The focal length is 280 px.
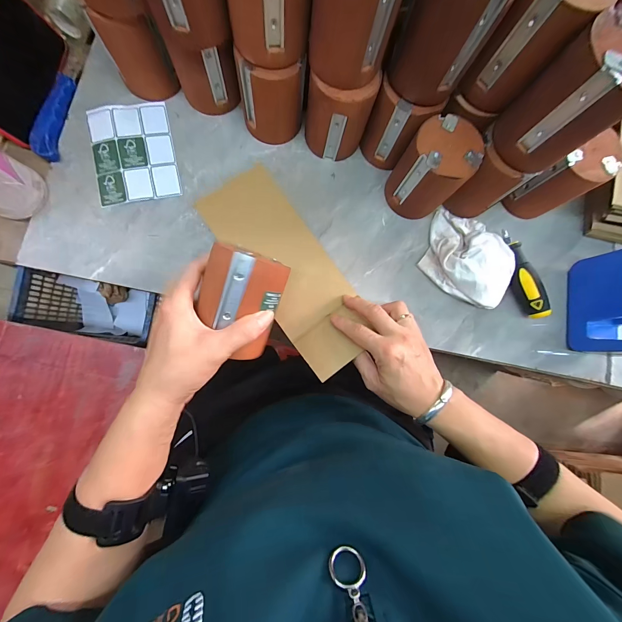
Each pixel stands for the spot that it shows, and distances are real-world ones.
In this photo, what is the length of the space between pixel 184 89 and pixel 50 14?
7.71 inches

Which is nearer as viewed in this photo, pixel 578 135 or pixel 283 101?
pixel 578 135

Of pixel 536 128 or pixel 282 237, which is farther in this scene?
pixel 282 237

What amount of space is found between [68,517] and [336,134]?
46.7 cm

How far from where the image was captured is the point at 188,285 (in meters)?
0.267

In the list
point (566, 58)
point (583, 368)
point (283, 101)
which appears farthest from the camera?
point (583, 368)

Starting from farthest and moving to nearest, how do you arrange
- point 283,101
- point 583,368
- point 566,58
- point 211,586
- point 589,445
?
1. point 589,445
2. point 583,368
3. point 283,101
4. point 566,58
5. point 211,586

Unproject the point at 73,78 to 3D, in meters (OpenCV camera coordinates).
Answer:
(-0.322, -0.316, 0.386)

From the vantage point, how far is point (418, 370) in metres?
0.310

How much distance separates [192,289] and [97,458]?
6.29 inches

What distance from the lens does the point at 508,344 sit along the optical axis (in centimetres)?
40.2

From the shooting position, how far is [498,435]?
0.984ft

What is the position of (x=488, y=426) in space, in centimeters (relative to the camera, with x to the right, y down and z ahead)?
(19.0, 12.4, 30.5)

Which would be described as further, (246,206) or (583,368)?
(583,368)

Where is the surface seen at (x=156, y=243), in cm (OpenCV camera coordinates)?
(-20.0, -8.7, 36.9)

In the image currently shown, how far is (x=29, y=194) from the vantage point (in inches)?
13.42

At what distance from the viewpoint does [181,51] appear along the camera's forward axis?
31.3 centimetres

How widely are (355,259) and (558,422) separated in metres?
1.247

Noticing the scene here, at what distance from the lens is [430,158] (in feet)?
1.016

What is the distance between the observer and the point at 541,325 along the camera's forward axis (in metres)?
0.400

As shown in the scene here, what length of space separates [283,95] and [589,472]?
4.074 ft

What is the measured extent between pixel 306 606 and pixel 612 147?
0.515 metres

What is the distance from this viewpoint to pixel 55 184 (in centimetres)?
36.5
